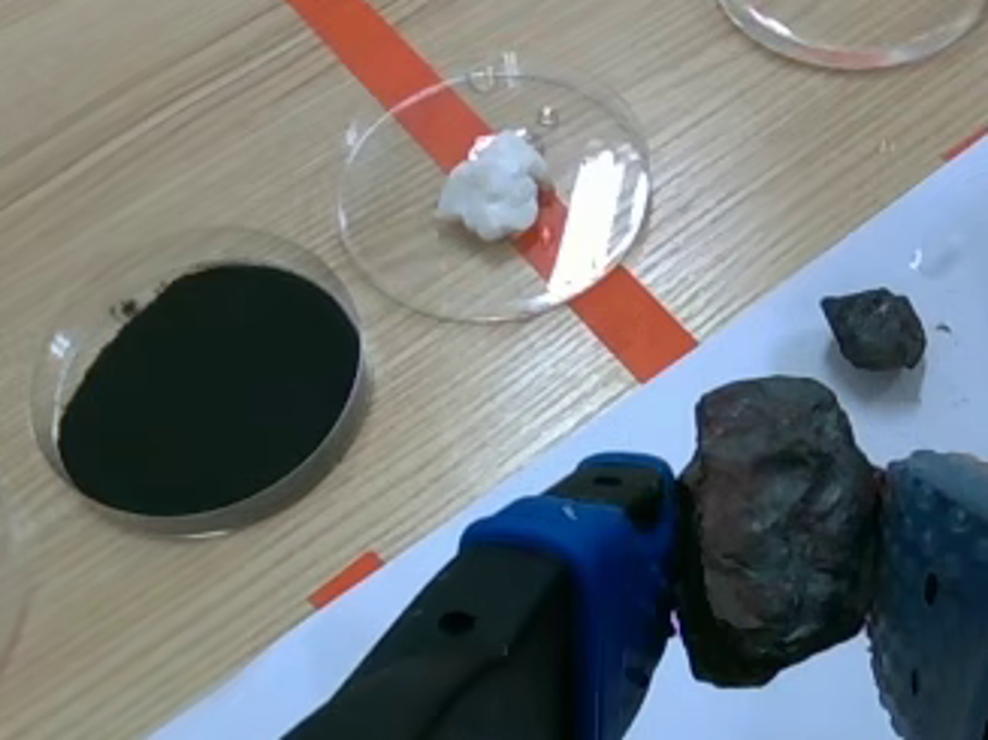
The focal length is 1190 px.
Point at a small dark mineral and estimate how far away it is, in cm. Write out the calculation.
Position in the image: (784, 490)
Edge pixels: (686, 529), (876, 534)
Span in the image = sqrt((876 - 686)^2 + (534 - 529)^2) = 190 px
Physical span: about 2.3 cm
Depth = focal length * physical span / span in the image = 1190 * 2.3 / 190 = 14.4 cm
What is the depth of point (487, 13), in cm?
37.5
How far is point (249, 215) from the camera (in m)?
0.343
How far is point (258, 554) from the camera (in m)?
0.298
